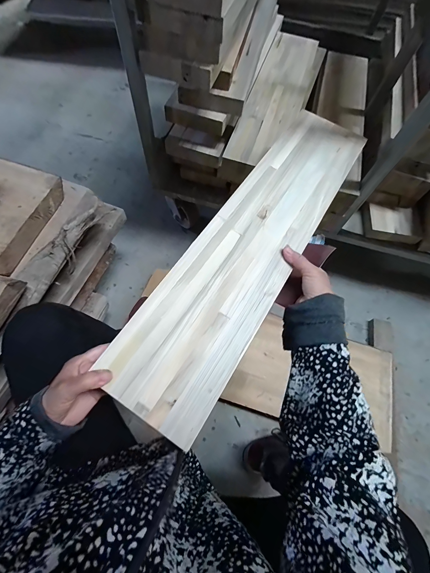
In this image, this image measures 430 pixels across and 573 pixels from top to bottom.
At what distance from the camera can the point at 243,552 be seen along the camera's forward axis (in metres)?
0.214

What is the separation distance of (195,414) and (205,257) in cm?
21.0

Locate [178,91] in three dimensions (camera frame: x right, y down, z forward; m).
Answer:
(-0.087, -0.457, 0.603)

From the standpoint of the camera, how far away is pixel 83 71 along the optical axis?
1.241 metres

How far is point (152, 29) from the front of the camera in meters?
0.473

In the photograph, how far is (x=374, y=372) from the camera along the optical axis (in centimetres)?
76.0

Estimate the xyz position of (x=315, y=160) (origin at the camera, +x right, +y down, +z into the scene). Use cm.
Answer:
(18.9, -23.8, 48.6)

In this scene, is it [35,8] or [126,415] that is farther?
[35,8]

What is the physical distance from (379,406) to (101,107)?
1.662 metres

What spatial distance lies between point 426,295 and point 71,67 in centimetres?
188.3

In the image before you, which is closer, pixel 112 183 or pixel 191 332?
pixel 191 332

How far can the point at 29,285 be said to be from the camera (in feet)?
1.684

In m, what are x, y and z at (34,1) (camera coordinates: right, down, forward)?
(-0.980, -1.547, 1.385)

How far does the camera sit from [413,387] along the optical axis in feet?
2.724

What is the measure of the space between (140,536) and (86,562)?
1.41 inches

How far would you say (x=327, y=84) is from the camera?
2.737 ft

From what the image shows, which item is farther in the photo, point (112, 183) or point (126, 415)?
point (112, 183)

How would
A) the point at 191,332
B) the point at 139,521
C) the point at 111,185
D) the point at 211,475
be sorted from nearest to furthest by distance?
1. the point at 139,521
2. the point at 191,332
3. the point at 211,475
4. the point at 111,185

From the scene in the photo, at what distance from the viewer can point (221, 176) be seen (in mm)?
775

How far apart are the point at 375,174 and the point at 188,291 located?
21.60 inches

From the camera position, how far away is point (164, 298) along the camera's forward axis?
35.2 centimetres

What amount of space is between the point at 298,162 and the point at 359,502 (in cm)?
49.2

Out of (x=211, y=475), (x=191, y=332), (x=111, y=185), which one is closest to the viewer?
(x=191, y=332)
